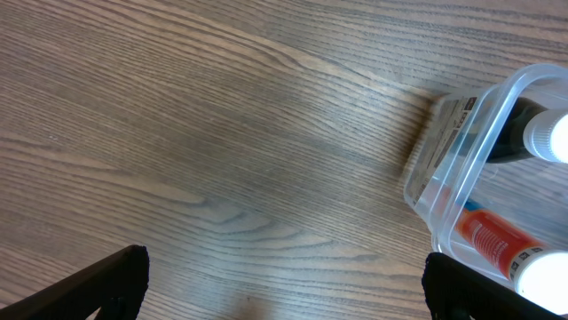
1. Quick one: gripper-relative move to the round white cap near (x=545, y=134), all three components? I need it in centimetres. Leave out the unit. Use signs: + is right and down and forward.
(14.3, -1.6, 7.6)
